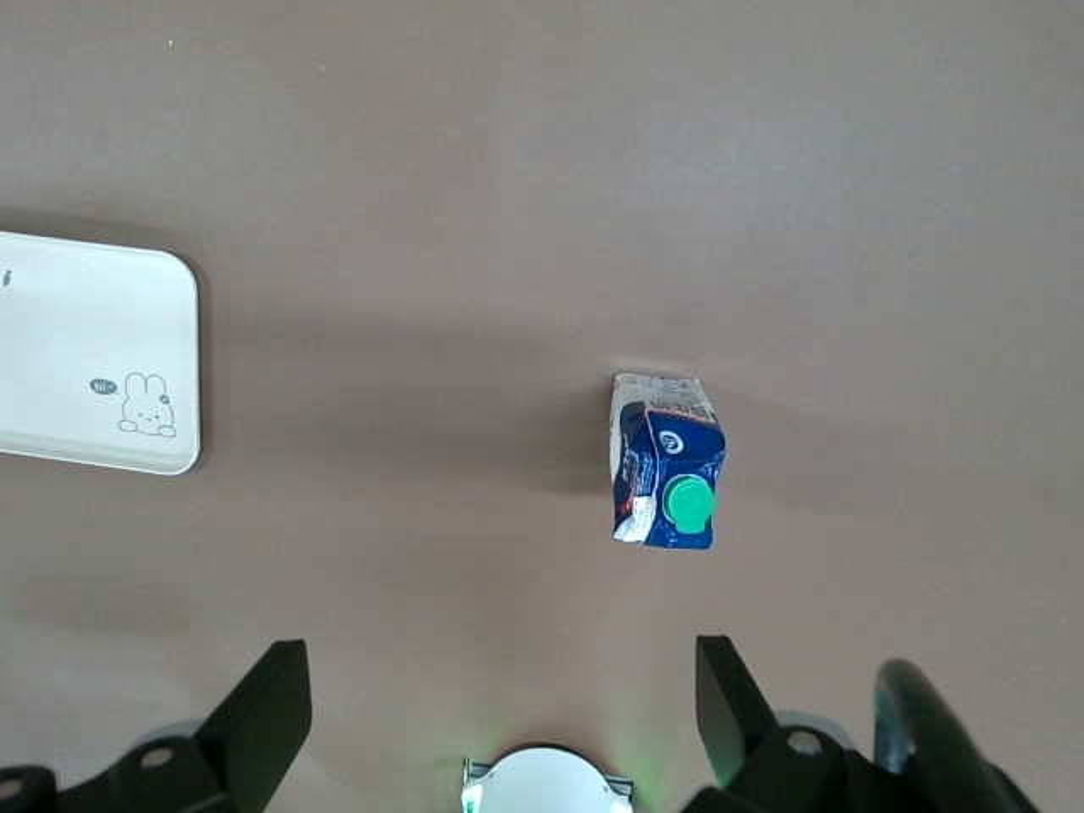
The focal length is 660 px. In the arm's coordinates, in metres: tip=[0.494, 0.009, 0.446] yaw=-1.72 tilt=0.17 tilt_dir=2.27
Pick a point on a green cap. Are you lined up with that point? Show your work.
Green cap: pixel (686, 498)
Going straight down, the gripper lands at: (582, 356)
Error right in the image ≈ 0.075 m
Error up in the image ≈ -0.059 m
Image right, in the arm's axes = (cos(yaw), sin(yaw)) = (cos(-1.72), sin(-1.72)) = (-0.149, -0.989)
Image up, in the arm's axes = (-sin(yaw), cos(yaw)) = (0.989, -0.149)
Move = error right × image right + error up × image up = 0.075 × (-0.149, -0.989) + (-0.059) × (0.989, -0.149) = (-0.070, -0.065) m
Target = tip + move = (0.494, 0.009) + (-0.070, -0.065) = (0.424, -0.056) m
Distance to move = √((-0.070)² + (-0.065)²) = 0.096 m
Lined up (within 0.02 m)? 0.096 ≥ 0.02, so no
